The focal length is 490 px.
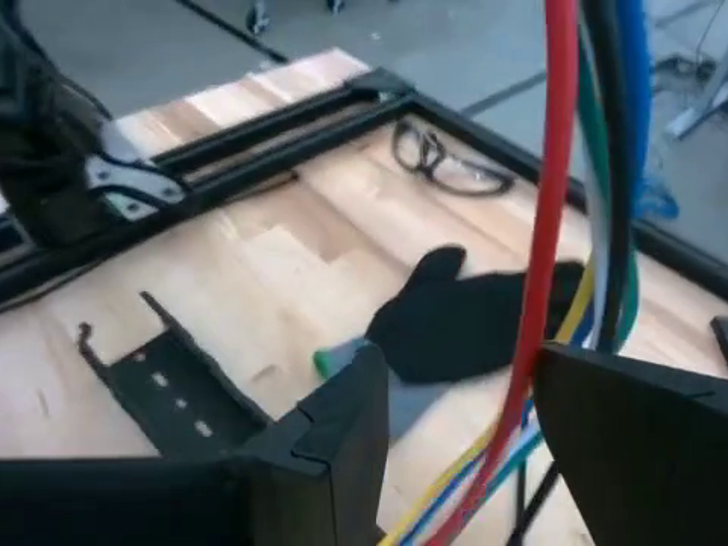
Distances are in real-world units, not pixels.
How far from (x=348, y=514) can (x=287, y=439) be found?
0.01m

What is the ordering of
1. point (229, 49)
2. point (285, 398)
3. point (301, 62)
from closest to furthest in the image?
point (285, 398)
point (301, 62)
point (229, 49)

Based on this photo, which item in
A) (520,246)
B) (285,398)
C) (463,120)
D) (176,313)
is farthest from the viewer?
(463,120)

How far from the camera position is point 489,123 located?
214.1 centimetres

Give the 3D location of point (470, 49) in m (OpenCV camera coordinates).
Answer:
(0.591, -1.230, 2.645)

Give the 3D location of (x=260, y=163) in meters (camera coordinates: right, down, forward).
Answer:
(-0.097, -0.104, 0.475)

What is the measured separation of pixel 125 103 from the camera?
2.15 metres

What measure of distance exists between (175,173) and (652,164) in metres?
2.09

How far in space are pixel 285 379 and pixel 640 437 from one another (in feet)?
0.96

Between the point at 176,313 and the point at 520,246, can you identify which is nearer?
the point at 176,313

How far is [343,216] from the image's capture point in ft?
1.49

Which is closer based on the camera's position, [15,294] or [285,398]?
[285,398]

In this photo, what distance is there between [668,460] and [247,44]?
9.333 feet

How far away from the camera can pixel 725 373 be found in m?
0.34

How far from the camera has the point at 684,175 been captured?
76.03 inches

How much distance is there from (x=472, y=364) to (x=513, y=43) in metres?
2.87

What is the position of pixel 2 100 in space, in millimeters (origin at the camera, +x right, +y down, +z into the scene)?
(-201, -96, 295)

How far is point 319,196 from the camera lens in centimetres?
47.2

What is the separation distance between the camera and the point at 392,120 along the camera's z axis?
55.9 cm

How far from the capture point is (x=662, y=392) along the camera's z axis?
0.198ft

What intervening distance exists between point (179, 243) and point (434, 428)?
26.0 cm

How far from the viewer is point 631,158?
0.289 ft

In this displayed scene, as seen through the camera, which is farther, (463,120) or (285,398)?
(463,120)
